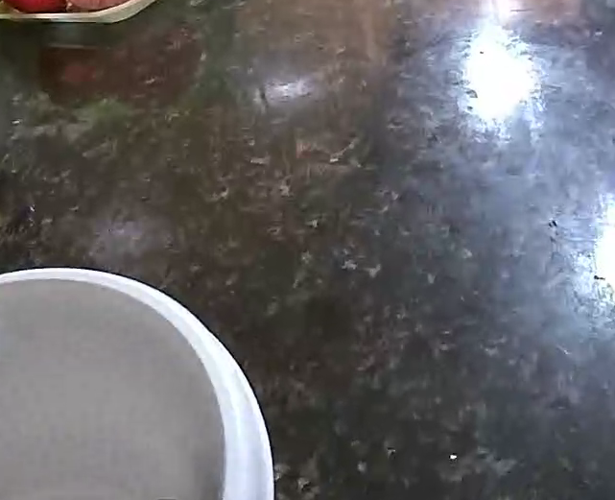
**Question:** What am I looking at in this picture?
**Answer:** It shows a dark, glossy, speckled surface with part of a white-rimmed round object in the lower left and a bit of something holding red items at the top left.

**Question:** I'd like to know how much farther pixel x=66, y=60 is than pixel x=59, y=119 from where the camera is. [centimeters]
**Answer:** 6.1 cm

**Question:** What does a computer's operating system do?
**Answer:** It manages the computer's hardware and lets other programs run on it.

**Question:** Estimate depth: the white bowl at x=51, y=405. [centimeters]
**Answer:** 16.7 cm

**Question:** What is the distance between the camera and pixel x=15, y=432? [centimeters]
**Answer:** 16.8 cm

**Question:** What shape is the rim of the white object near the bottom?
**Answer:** Rounded, like a circle

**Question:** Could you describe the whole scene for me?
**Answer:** A dark, mottled surface fills most of the view, with bright light reflecting off its right side. A white-rimmed, rounded object with a greyish inside is cut off at the lower left. At the top left corner, the edge of a pale container with something red in it is just visible.

